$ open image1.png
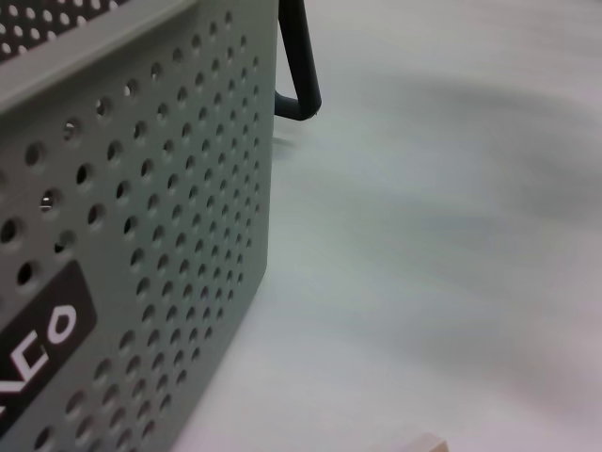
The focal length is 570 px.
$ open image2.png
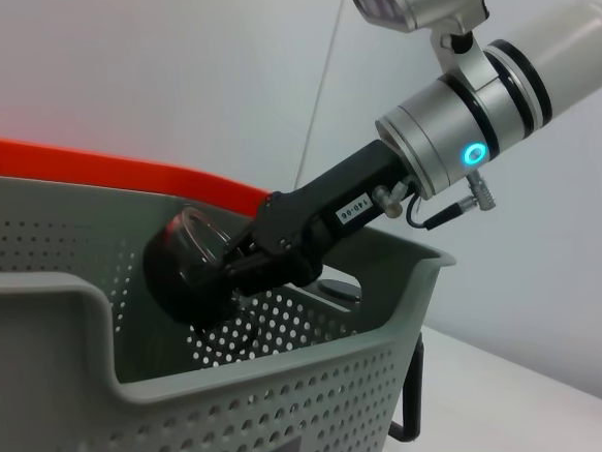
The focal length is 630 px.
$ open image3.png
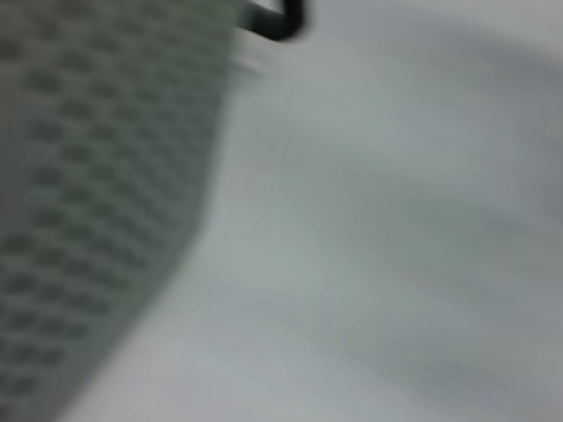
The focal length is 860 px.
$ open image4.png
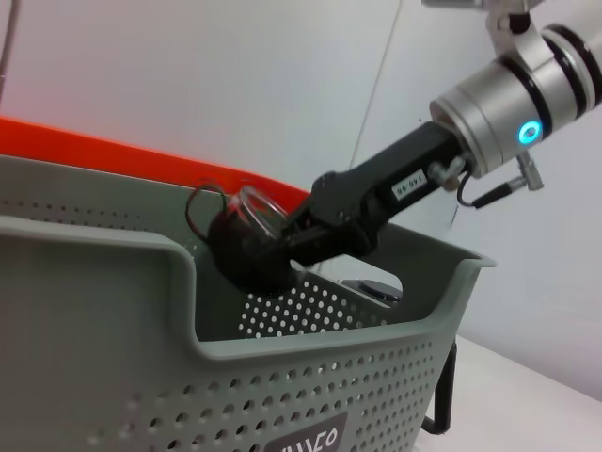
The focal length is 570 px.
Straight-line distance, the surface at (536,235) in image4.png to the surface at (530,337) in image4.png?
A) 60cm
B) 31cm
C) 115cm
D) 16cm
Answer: D)
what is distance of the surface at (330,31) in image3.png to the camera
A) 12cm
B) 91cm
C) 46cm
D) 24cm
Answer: C)
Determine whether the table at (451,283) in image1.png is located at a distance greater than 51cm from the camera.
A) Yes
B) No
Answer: B)
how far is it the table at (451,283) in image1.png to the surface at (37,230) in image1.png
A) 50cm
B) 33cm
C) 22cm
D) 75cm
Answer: C)
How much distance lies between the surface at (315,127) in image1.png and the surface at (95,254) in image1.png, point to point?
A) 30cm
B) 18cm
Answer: A)
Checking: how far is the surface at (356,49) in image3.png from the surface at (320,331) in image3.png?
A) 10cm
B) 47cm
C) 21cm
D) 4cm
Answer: C)
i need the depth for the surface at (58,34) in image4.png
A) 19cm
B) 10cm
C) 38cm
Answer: C)
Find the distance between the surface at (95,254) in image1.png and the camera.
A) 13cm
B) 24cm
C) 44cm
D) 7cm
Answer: A)
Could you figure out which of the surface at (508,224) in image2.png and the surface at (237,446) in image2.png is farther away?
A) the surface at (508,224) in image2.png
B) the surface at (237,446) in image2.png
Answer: A)
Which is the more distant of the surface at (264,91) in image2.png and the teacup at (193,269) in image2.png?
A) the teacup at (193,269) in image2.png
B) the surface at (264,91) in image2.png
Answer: B)
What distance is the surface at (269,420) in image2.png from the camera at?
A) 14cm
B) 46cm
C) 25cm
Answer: C)
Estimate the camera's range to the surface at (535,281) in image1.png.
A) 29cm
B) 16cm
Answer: A)
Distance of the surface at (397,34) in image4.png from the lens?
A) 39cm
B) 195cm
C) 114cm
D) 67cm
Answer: D)
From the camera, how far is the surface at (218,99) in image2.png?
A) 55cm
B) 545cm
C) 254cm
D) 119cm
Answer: A)
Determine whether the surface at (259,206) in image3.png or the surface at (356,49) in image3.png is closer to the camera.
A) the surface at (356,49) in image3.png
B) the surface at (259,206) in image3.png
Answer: B)
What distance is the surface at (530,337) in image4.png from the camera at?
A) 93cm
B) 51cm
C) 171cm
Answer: A)
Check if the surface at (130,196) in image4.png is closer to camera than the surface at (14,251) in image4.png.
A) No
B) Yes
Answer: A)
